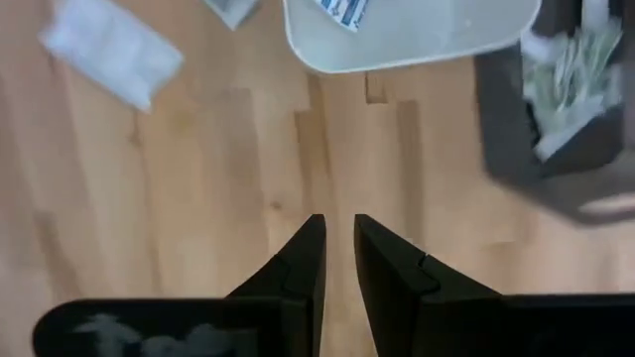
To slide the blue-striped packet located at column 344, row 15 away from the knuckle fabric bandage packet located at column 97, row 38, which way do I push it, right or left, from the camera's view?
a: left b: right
b: right
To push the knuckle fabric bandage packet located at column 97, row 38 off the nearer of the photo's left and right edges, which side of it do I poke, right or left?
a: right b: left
a: right
